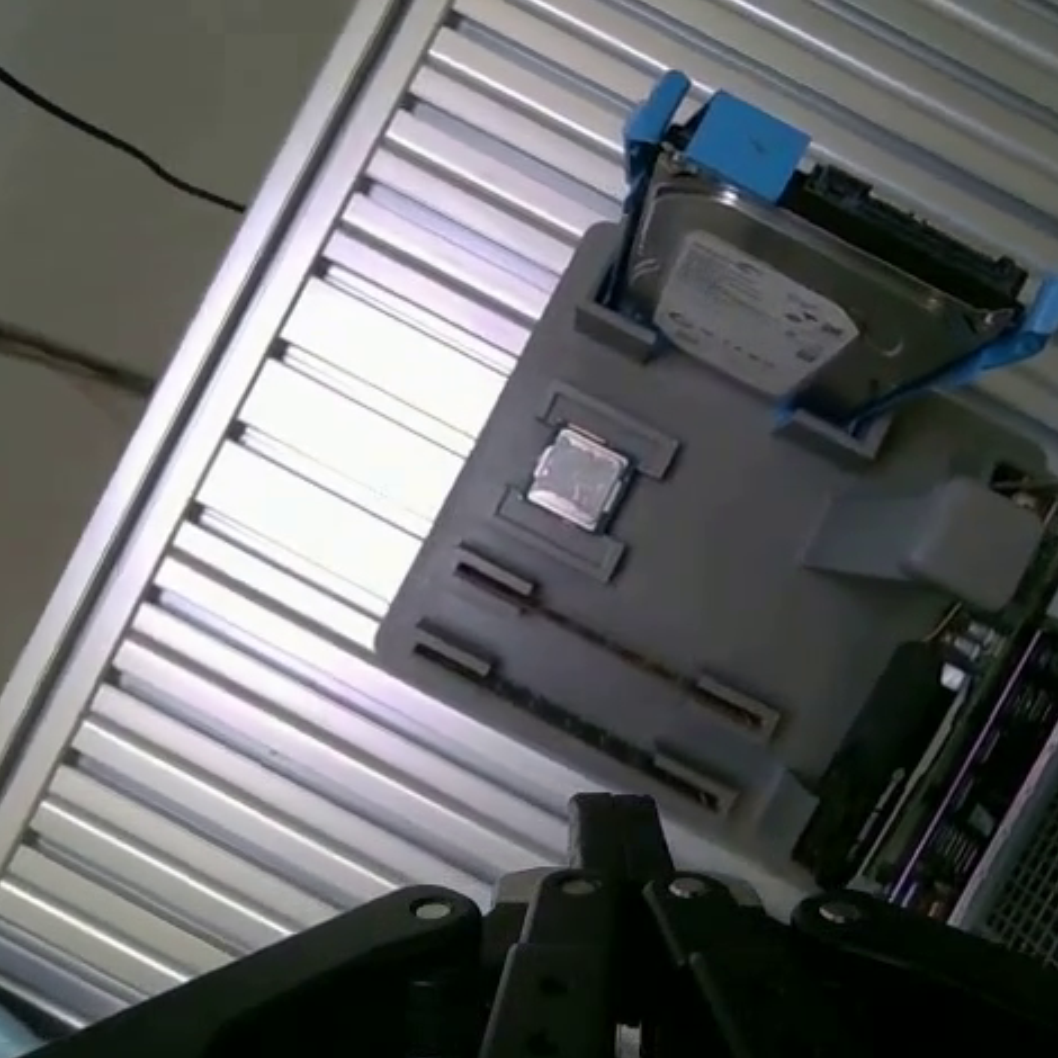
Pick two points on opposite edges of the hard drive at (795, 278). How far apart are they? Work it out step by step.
Actual size ≈ 9.7 cm
Opposite edges: (644, 203), (954, 358)
Apparent size = √((954 − 644)² + (358 − 203)²) = 347 px
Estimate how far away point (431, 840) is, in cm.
38.0
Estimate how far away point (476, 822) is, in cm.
37.9
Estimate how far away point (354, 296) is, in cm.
37.9
